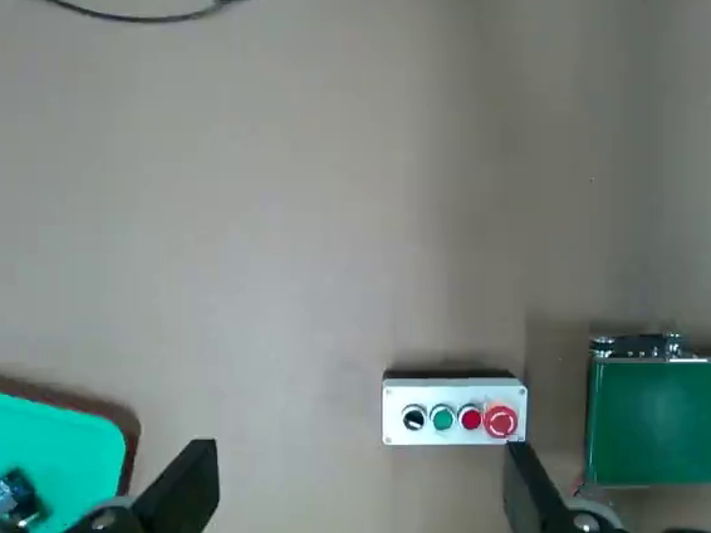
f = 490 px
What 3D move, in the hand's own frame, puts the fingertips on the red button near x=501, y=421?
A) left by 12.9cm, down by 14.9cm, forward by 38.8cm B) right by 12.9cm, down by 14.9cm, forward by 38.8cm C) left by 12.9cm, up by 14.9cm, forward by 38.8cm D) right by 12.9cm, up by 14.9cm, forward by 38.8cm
B) right by 12.9cm, down by 14.9cm, forward by 38.8cm
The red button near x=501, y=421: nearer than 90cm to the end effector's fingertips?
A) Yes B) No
A) Yes
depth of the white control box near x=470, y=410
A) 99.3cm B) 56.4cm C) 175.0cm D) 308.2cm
B) 56.4cm
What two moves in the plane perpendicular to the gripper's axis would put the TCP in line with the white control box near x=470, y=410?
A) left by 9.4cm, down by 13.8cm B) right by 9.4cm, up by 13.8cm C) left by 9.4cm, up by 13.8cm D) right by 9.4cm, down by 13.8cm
D) right by 9.4cm, down by 13.8cm
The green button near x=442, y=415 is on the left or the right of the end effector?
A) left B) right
B) right
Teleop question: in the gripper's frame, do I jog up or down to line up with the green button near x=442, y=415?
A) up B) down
B) down
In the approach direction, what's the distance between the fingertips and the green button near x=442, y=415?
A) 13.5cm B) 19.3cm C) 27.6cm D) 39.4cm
D) 39.4cm
